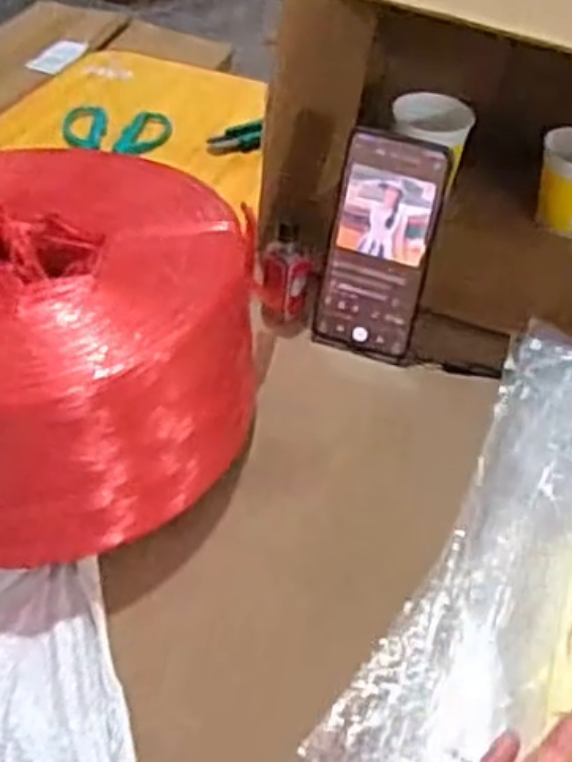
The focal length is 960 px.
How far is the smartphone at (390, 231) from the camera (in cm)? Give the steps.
Opposite edges: (405, 137), (353, 351)
Physical span across the view ≈ 16.1 cm
Apparent span = √((405 - 353)² + (351 - 137)²) = 220 px
Distance = focal length · physical span / apparent span = 960 · 16.1 / 220 = 70.3 cm
